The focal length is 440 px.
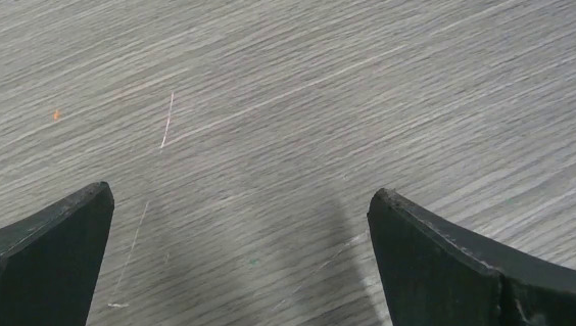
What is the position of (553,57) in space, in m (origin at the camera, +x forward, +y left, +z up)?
(0.217, -0.124, 0.050)

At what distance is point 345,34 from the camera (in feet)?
0.720

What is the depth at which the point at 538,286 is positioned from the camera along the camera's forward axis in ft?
0.233

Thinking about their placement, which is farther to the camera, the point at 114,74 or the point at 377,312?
the point at 114,74

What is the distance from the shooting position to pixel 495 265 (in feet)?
0.280

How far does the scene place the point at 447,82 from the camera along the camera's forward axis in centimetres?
21.1

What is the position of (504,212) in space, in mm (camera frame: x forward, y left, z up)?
(191, -88, -20)

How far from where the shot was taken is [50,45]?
0.214 m

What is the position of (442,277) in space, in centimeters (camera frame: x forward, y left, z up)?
(9.9, -3.3, -2.5)

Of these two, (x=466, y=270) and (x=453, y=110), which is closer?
(x=466, y=270)

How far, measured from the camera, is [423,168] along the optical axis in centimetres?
19.7

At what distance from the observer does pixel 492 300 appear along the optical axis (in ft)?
0.265

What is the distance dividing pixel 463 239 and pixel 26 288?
0.095 metres

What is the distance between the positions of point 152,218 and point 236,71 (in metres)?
0.080

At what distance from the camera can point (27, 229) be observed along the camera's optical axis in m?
0.098

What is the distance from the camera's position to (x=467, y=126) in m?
0.204

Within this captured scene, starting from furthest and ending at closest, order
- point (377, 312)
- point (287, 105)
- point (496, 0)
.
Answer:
point (496, 0), point (287, 105), point (377, 312)

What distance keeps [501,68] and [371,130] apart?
0.232 feet

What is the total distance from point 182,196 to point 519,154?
0.482 feet

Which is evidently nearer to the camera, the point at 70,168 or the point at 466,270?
the point at 466,270

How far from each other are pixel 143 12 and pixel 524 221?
0.664 ft

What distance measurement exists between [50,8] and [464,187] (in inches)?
8.80

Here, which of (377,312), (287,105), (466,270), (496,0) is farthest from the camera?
(496,0)
